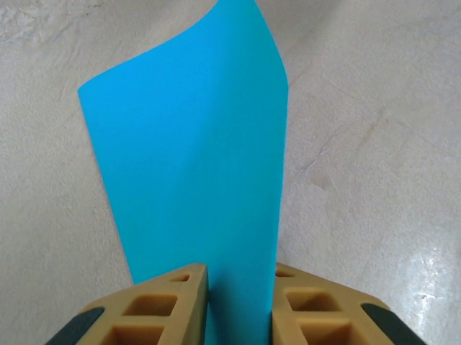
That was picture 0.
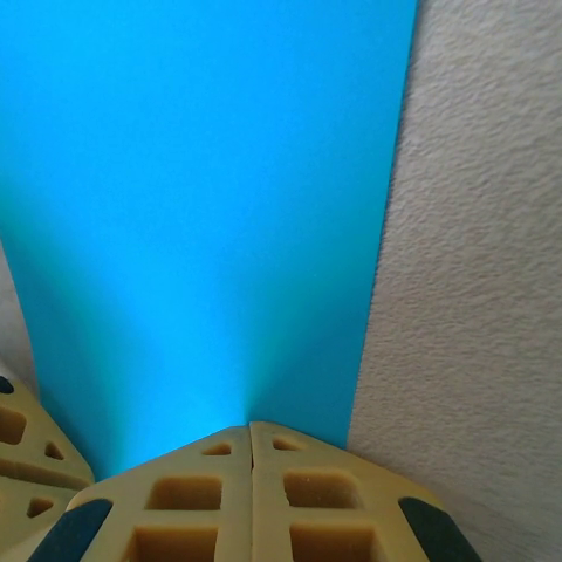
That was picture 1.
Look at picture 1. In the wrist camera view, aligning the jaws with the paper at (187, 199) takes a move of 1.2 centimeters left and 5.0 centimeters up.
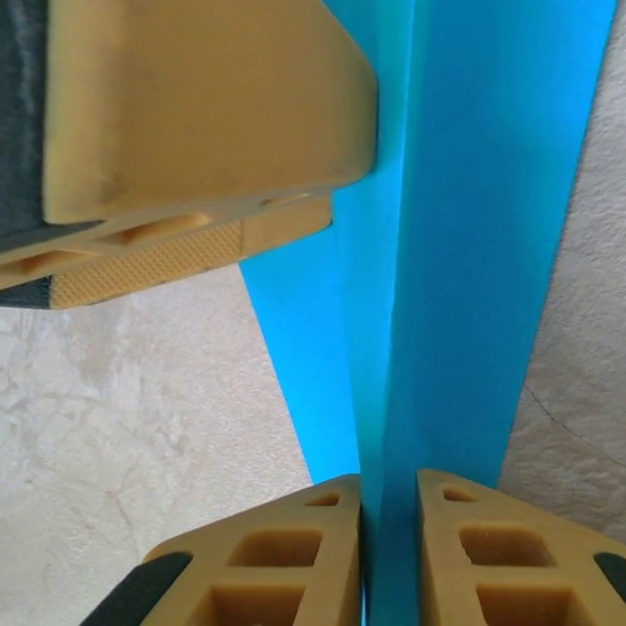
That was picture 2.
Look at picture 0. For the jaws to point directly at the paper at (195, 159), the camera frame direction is up.
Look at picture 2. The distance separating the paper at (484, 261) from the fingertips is 4.6 centimeters.
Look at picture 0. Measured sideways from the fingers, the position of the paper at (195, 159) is 1.5 centimeters left.
